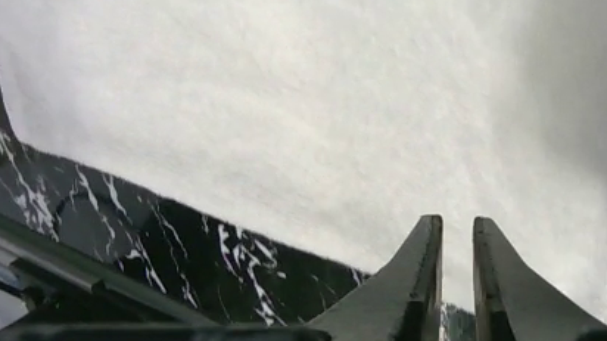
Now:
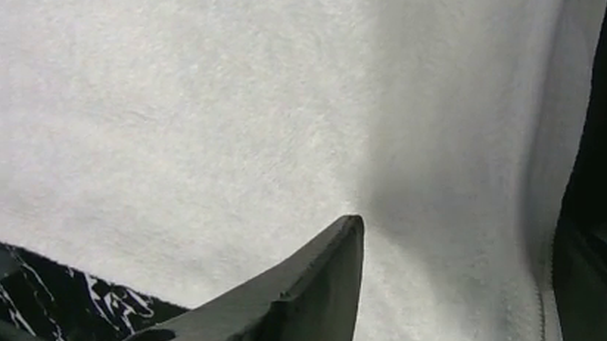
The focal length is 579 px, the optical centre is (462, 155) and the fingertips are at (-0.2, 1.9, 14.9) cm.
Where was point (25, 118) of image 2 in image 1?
[194, 90]
